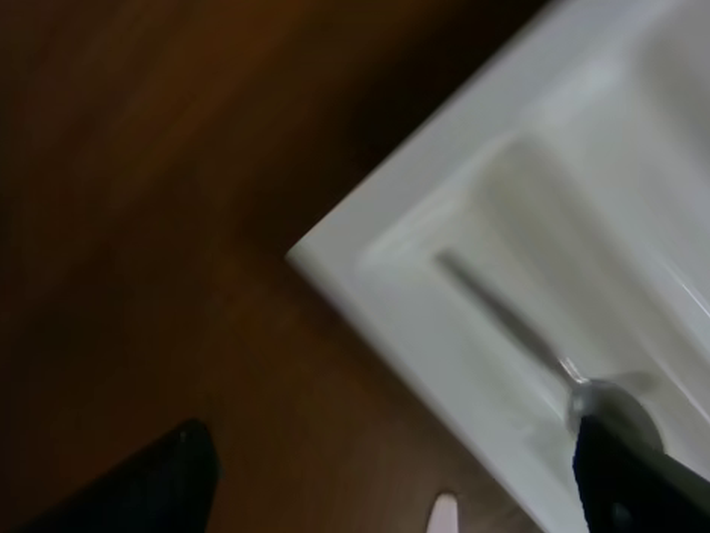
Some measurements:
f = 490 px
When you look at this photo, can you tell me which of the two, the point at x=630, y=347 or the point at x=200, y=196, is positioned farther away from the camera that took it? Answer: The point at x=200, y=196 is further away.
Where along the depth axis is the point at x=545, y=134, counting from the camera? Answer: That's 20.3 centimetres.
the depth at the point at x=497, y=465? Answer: Approximately 19.2 centimetres.
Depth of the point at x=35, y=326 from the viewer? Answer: It's about 29.7 centimetres away.
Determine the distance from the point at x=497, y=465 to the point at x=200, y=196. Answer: About 18.6 centimetres apart.
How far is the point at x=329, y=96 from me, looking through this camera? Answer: I'd estimate 22.6 centimetres.
